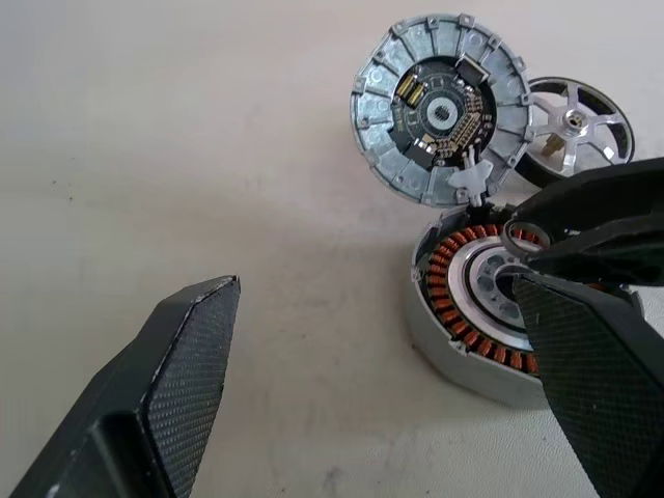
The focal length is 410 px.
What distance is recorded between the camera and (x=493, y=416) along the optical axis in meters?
0.154

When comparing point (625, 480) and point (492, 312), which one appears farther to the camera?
point (492, 312)

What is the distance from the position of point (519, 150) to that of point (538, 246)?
43mm

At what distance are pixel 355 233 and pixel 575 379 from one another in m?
0.144

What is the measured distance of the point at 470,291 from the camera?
0.552 feet

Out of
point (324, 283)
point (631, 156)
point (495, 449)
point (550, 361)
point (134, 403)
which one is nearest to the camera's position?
point (134, 403)

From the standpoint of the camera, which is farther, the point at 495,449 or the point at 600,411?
the point at 495,449

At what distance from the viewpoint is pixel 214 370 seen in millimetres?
84

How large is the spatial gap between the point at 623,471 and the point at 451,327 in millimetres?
96

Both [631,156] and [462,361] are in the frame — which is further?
[631,156]

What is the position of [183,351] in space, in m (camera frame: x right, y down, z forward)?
(-0.025, 0.017, 0.069)

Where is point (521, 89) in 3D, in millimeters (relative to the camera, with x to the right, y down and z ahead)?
(78, -68, 170)

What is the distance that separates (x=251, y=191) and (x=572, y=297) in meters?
0.185

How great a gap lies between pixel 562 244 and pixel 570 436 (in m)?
0.085

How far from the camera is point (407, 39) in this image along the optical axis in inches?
6.60

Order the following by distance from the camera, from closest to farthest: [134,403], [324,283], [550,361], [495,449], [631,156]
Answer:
[134,403]
[550,361]
[495,449]
[324,283]
[631,156]

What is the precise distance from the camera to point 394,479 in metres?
0.140

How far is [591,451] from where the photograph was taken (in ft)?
0.236

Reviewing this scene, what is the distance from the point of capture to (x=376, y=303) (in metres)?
0.186

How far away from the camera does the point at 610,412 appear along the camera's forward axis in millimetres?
67

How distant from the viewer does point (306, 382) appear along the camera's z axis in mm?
162

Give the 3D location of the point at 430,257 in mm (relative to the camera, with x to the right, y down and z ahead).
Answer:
(43, 3, 182)

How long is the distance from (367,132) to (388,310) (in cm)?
7.9
